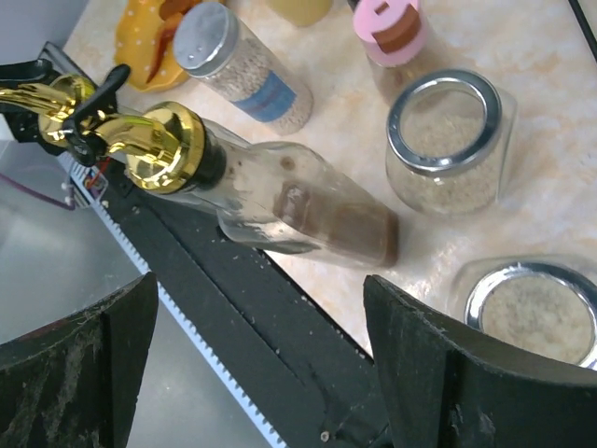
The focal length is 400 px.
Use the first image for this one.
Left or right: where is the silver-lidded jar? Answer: right
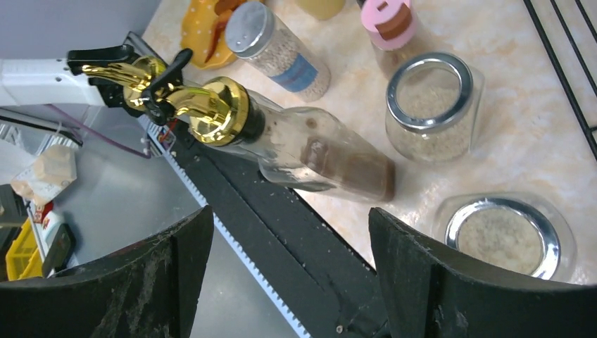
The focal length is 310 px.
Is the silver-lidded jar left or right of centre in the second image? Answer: right
